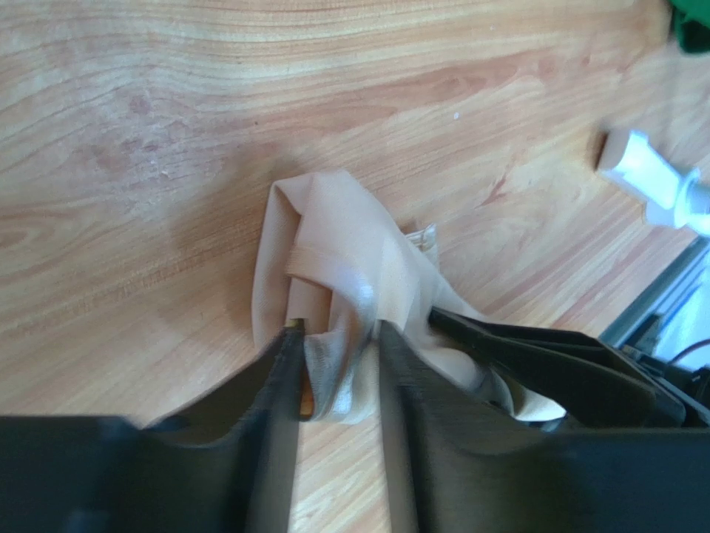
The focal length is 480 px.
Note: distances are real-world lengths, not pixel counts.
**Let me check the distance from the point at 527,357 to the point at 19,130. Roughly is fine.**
18 cm

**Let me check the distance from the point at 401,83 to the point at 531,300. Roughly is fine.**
20 cm

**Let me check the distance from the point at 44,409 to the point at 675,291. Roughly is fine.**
71 cm

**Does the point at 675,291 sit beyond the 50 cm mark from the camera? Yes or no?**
yes

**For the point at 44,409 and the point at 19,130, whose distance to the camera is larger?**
the point at 44,409

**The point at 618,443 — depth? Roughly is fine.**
3 cm

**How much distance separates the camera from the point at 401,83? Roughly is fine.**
20 cm

